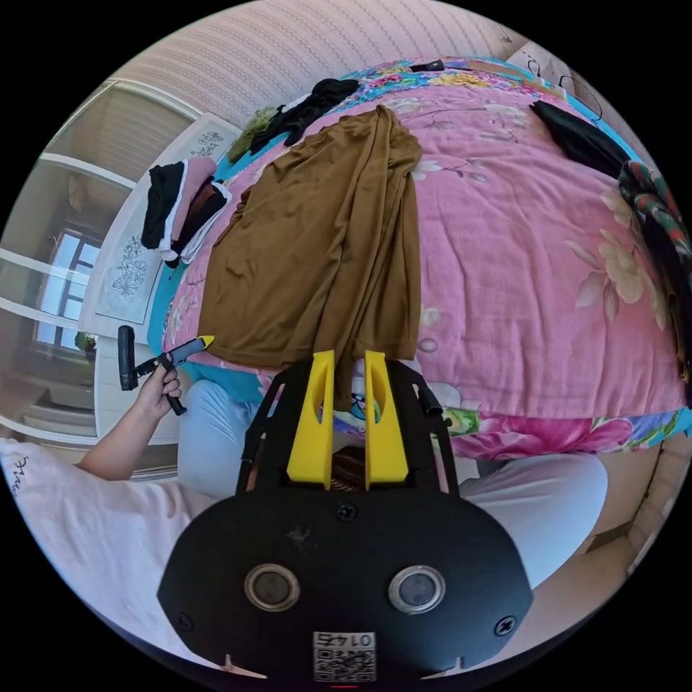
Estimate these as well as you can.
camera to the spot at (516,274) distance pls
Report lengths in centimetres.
The depth is 14.5 centimetres.

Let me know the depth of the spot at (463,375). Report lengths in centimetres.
It's about 16.9 centimetres away.

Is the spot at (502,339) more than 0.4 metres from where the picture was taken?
no

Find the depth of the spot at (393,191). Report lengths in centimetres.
21.9 centimetres.

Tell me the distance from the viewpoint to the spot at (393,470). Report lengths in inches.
Looks like 2.3 inches.

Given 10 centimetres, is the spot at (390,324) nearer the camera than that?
no

